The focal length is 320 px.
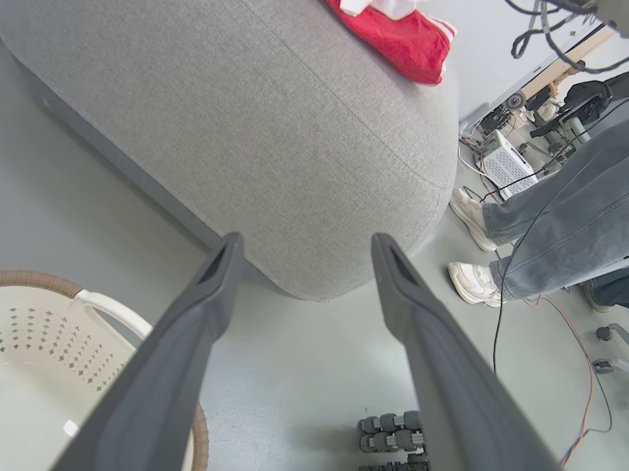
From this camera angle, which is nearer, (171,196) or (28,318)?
(28,318)

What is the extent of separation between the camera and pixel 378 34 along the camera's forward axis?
0.295 metres

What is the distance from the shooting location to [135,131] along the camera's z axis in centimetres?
32.4

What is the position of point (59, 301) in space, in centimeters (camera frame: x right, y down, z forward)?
(-19.5, 5.2, 23.3)

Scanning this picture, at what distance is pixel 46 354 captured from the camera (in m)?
0.293

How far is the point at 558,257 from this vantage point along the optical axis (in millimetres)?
760

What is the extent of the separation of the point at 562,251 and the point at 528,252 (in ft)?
0.233

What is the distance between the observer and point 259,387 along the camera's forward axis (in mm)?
428

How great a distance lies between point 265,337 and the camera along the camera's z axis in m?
0.469

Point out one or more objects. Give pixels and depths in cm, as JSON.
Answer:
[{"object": "grey seat", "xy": [244, 118], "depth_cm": 28.3}, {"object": "basket", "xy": [8, 366], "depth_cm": 27.9}]

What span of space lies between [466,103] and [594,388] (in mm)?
1228

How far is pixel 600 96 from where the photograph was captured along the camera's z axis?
6.796 feet

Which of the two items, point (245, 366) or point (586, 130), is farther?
point (586, 130)

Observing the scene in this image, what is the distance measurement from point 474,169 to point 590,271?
2.913 feet

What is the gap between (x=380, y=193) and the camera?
30.1 centimetres

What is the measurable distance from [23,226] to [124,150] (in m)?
0.146

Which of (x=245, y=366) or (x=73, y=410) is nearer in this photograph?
(x=73, y=410)

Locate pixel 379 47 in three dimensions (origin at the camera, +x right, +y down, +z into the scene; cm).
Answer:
(6.2, -17.9, 30.1)
